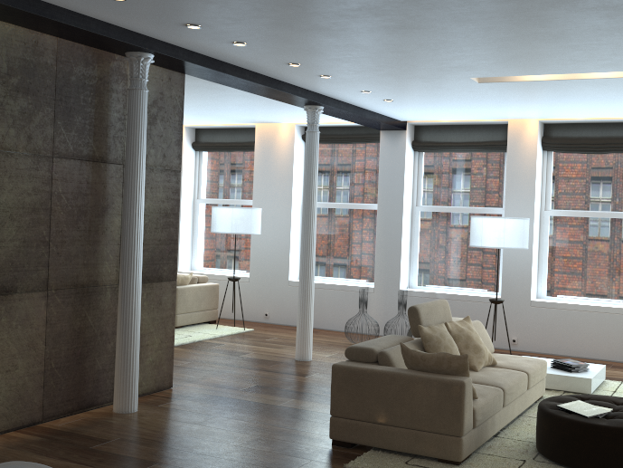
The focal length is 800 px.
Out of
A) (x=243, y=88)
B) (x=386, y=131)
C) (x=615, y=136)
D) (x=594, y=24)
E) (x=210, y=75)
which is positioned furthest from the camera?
(x=386, y=131)

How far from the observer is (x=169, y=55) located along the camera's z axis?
6576 mm

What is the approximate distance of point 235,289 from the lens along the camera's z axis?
12.5 metres

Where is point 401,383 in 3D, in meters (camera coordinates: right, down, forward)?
(0.62, 1.03, 5.50)

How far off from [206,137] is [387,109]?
4142mm

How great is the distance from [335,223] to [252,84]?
14.7 ft

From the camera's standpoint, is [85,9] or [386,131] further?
[386,131]

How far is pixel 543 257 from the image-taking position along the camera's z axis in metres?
10.5

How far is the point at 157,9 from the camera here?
5479 millimetres

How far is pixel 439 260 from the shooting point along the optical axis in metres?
11.2

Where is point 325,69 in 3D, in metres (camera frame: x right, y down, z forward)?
(0.13, -1.52, 7.36)

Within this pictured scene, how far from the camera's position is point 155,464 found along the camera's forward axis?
17.2 ft

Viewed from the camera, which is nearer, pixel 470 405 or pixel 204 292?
pixel 470 405

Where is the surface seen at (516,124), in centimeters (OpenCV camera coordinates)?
(268, -143, 1034)

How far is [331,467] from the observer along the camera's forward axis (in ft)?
17.3

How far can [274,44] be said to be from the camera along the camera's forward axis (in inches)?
253

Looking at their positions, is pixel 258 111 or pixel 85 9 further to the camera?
pixel 258 111

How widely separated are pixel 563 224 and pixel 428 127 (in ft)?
7.63

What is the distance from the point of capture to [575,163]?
33.9ft

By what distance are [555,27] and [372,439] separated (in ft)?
10.2

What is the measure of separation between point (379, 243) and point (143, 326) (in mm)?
4874

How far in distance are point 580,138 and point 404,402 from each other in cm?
598

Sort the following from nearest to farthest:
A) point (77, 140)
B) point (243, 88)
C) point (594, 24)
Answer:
point (594, 24) → point (77, 140) → point (243, 88)
